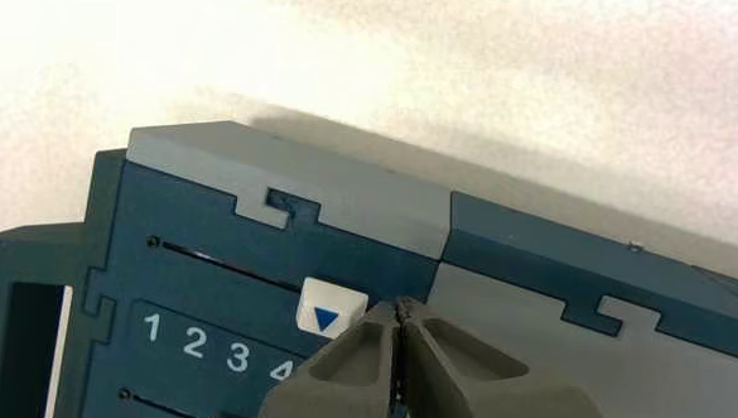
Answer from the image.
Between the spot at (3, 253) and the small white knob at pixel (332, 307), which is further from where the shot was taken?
spot at (3, 253)

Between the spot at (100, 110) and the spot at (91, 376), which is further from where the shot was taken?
spot at (100, 110)

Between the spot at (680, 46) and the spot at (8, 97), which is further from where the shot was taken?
spot at (8, 97)

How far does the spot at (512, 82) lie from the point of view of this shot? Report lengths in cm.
22.1

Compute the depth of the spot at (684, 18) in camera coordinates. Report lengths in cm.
20.7

